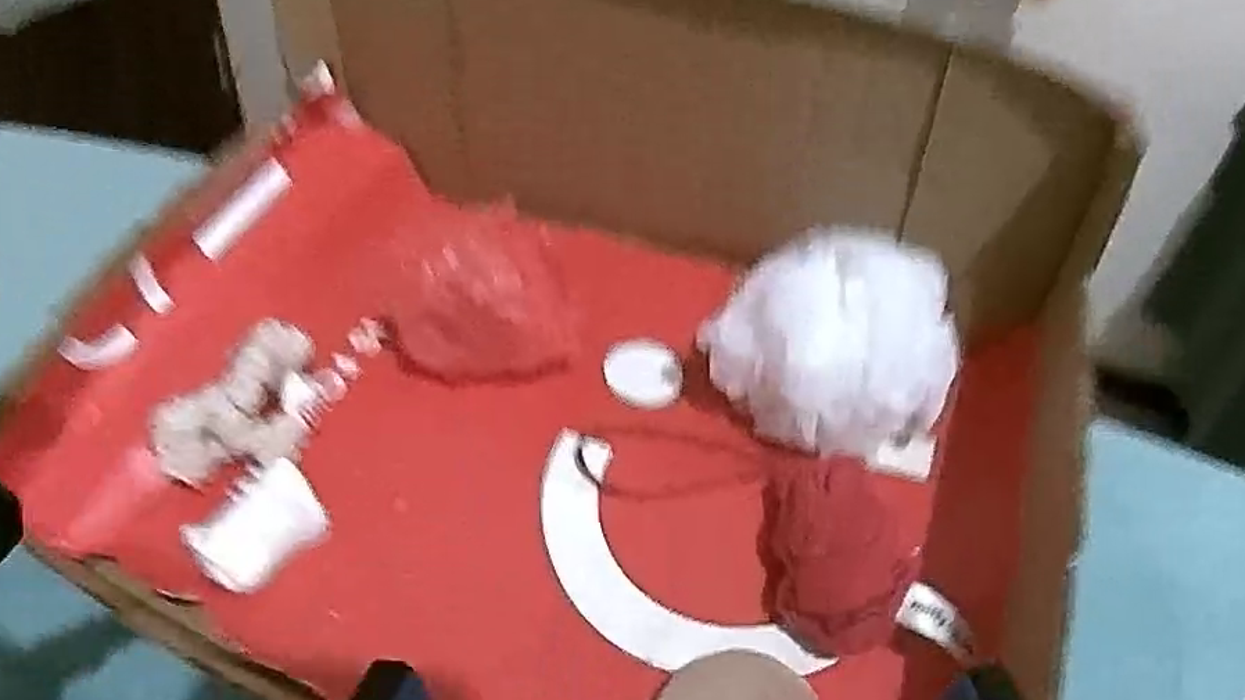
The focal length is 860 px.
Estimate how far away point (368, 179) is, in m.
0.377
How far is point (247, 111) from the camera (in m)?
1.565
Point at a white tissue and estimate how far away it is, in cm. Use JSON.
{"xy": [839, 341], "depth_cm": 28.7}
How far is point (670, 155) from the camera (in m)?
0.351
